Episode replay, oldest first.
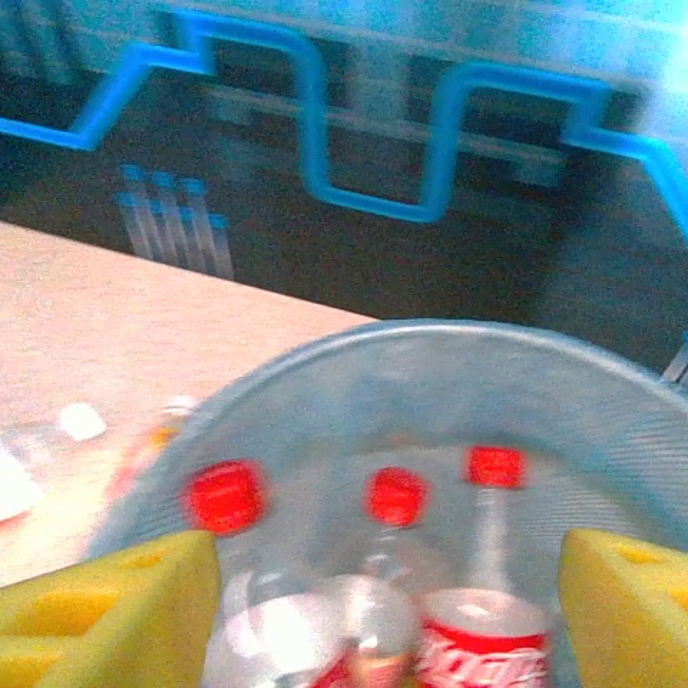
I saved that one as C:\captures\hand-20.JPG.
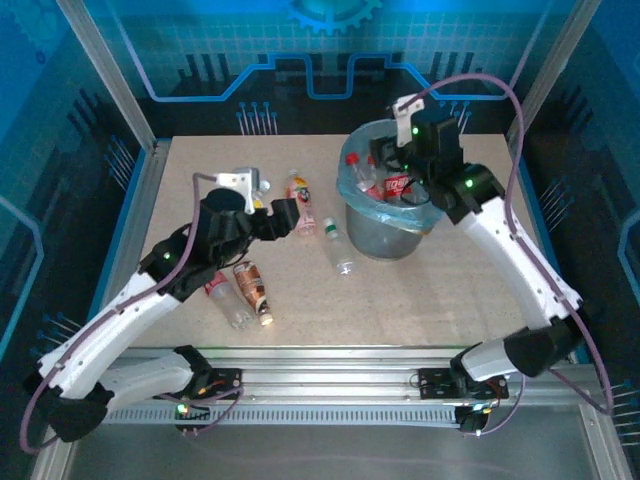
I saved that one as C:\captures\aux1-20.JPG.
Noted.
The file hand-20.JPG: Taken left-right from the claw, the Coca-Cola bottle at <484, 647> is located 0.045 m to the right.
